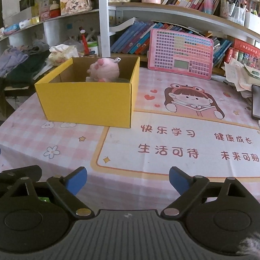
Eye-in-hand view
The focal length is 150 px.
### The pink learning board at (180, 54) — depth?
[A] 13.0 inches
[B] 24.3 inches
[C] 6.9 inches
[B]

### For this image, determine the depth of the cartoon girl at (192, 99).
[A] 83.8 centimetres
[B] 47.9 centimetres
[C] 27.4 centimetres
[B]

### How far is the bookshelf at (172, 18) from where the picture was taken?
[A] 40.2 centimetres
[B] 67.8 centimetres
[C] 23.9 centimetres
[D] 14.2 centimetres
[B]

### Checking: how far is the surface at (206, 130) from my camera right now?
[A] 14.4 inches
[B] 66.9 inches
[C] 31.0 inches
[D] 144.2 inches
[A]

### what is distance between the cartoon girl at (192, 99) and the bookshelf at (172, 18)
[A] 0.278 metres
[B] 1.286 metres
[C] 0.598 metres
[C]

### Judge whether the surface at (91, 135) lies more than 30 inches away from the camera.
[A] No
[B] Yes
[A]

